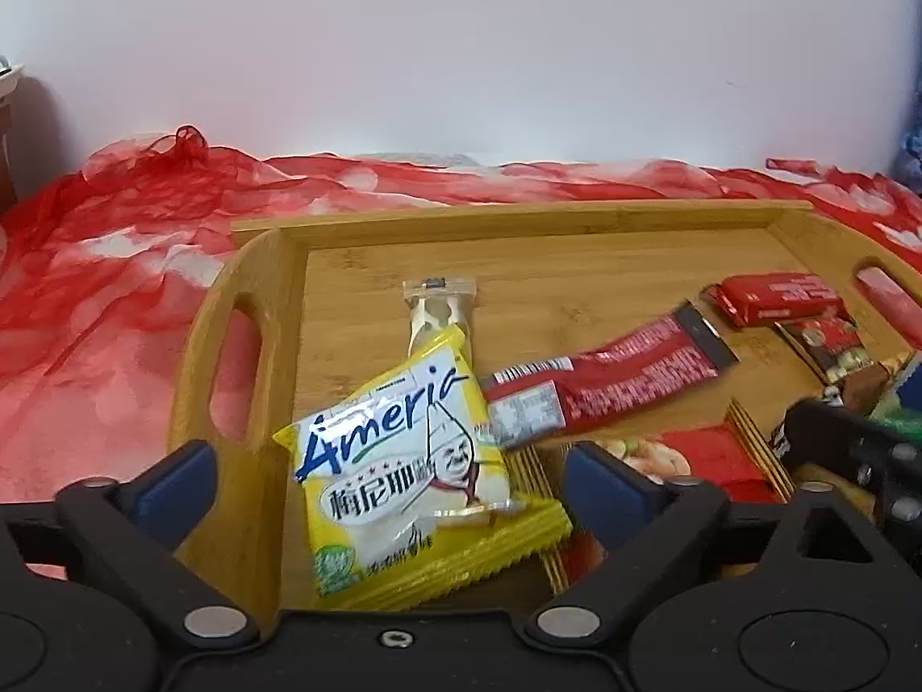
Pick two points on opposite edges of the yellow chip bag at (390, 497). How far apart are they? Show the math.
Physical size ≈ 6.2 cm
Opposite edges: (310, 543), (495, 439)
Size in the image = √((495 - 310)² + (543 - 439)²) = 212 px
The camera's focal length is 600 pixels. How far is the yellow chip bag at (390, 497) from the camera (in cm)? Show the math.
Depth = focal length · physical size / size in the image = 600 · 6.2 / 212 = 17.5 cm
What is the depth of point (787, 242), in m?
0.326
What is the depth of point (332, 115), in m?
0.534
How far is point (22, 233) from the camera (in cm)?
42.5
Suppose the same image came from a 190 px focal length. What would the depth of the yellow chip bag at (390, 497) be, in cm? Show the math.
Depth = focal length · physical size / size in the image = 190 · 6.2 / 212 = 5.6 cm
